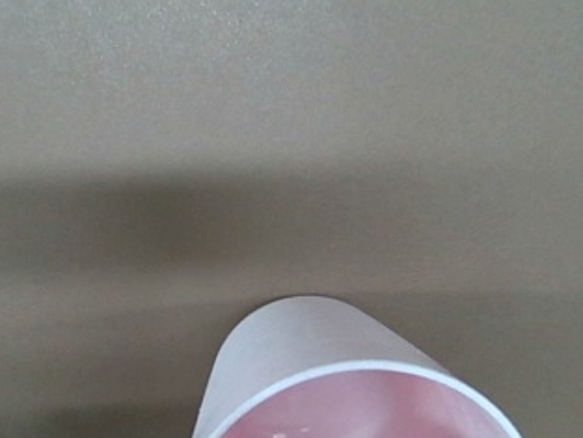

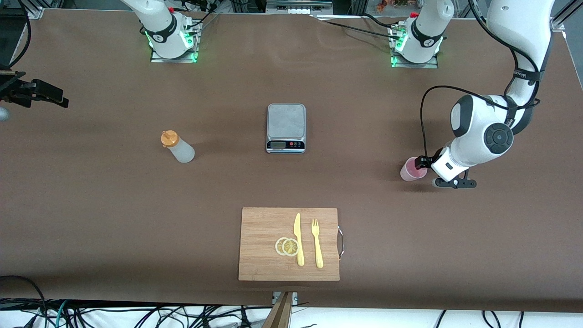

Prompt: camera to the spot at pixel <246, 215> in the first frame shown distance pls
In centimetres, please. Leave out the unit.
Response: 20.8

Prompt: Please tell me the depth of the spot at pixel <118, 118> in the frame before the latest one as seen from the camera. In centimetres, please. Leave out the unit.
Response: 19.7

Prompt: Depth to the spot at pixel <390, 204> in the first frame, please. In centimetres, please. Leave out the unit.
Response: 21.4

